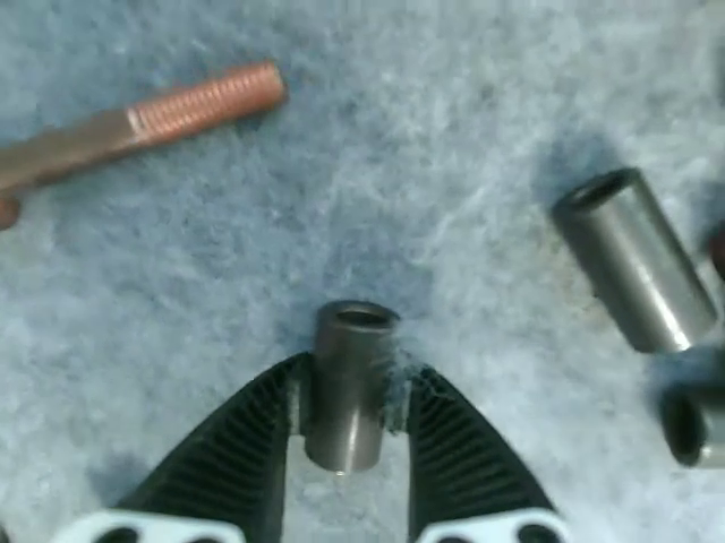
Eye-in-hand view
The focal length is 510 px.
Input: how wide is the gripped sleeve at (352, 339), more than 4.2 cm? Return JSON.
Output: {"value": false}
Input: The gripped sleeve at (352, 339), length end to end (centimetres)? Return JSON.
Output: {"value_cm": 3.7}
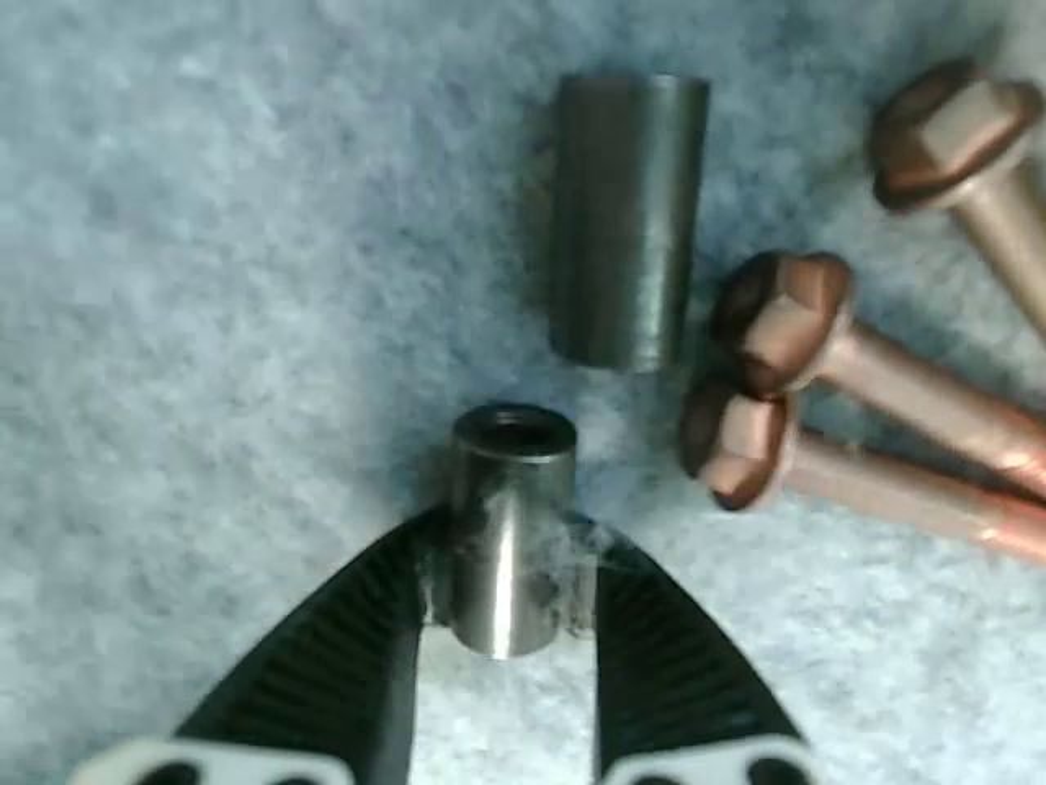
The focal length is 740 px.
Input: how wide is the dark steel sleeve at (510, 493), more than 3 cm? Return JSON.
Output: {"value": false}
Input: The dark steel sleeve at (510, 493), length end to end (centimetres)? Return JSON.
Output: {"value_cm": 3.6}
